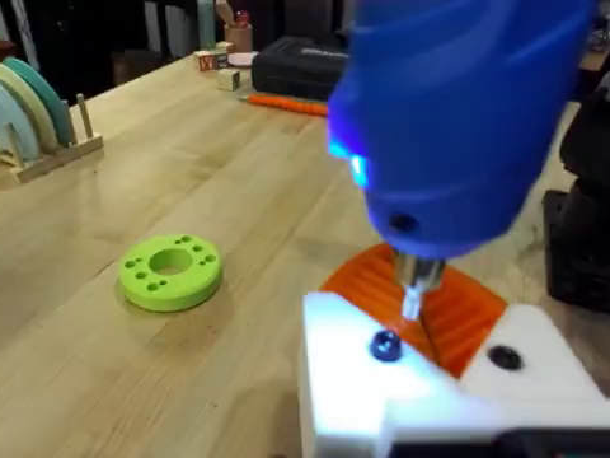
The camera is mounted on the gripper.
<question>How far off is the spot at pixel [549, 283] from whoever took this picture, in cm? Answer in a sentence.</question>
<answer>Seen from the camera, the spot at pixel [549, 283] lies at a depth of 44 centimetres.</answer>
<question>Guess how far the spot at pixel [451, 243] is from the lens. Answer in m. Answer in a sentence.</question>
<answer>The distance between the lens and the spot at pixel [451, 243] is 0.13 metres.</answer>
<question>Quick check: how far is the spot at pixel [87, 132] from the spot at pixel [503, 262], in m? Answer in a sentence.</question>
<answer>In the real scene, the spot at pixel [87, 132] and the spot at pixel [503, 262] are separated by 0.53 metres, point to point.</answer>
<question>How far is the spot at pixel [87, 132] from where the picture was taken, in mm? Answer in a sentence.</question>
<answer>The distance between the lens and the spot at pixel [87, 132] is 599 millimetres.</answer>
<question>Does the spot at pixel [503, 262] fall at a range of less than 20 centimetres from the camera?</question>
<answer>nope</answer>
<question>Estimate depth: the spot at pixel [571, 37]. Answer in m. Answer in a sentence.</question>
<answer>The spot at pixel [571, 37] lies at roughly 0.10 metres from the camera.</answer>
